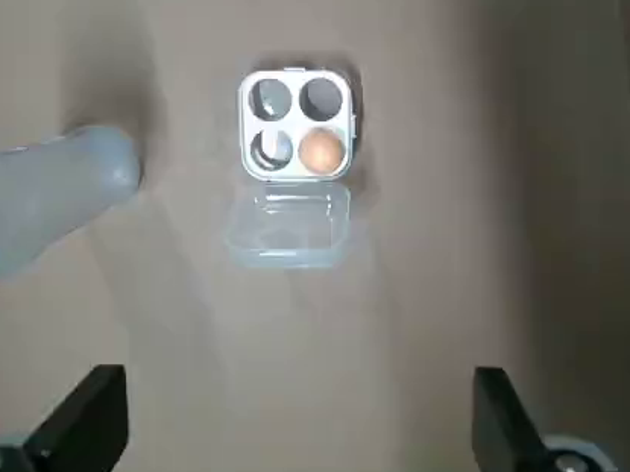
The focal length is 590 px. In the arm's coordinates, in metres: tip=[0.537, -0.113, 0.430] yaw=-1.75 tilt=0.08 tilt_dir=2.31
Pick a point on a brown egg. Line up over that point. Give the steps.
Brown egg: at (321, 151)
Spot straight below the gripper: (354, 153)
Error right in the image ≈ -0.030 m
Error up in the image ≈ 0.008 m
Image right, in the arm's axes = (cos(yaw), sin(yaw)) = (cos(-1.75), sin(-1.75)) = (-0.178, -0.984)
Image up, in the arm's axes = (-sin(yaw), cos(yaw)) = (0.984, -0.178)
Move = error right · image right + error up · image up = -0.030 · (-0.178, -0.984) + 0.008 · (0.984, -0.178) = (0.013, 0.028) m
New position = tip + move = (0.537, -0.113) + (0.013, 0.028) = (0.550, -0.085) m
Distance to move = √(0.013² + 0.028²) = 0.031 m
Lined up already (within 0.02 m)? 0.031 ≥ 0.02, so no
